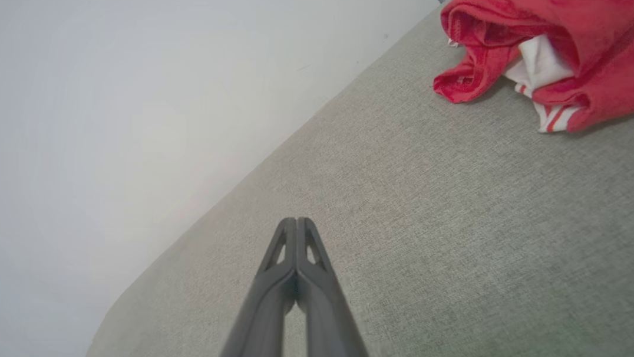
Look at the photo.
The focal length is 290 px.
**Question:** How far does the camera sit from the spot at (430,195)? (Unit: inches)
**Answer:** About 7.7 inches.

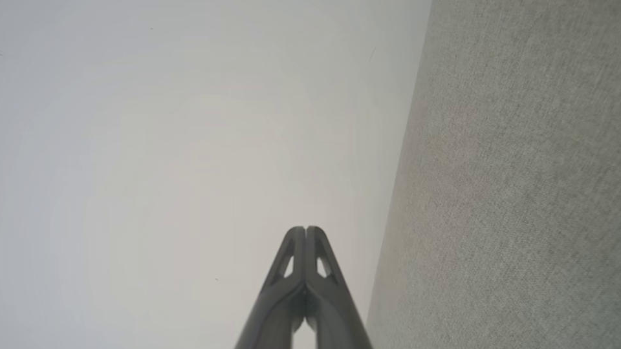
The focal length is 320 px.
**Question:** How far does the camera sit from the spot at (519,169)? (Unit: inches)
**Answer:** About 6.7 inches.

